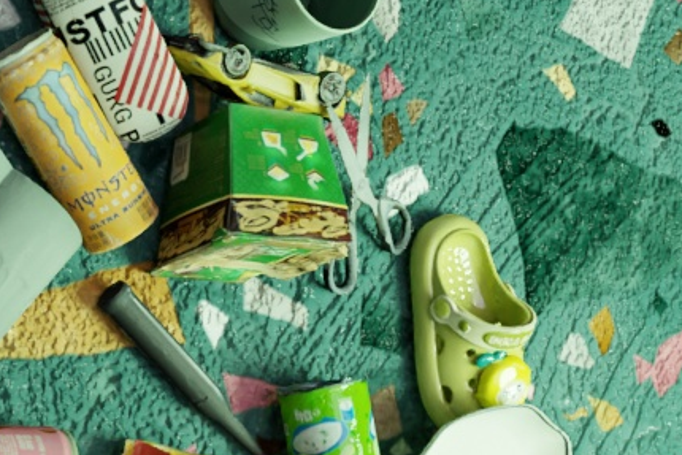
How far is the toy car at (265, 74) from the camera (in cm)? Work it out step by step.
Edge pixels: (167, 47), (346, 98)
Real size ≈ 13.3 cm
Size in pixels = √((346 - 167)² + (98 - 47)²) = 186 px
Focal length ≈ 1460 px
Depth = focal length × real size / size in pixels = 1460 × 13.3 / 186 = 104.4 cm
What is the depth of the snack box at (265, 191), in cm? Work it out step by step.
Edge pixels: (161, 209), (349, 209)
Real size ≈ 13.3 cm
Size in pixels = 349 - 161 = 188 px
Depth = focal length × real size / size in pixels = 1460 × 13.3 / 188 = 103.3 cm
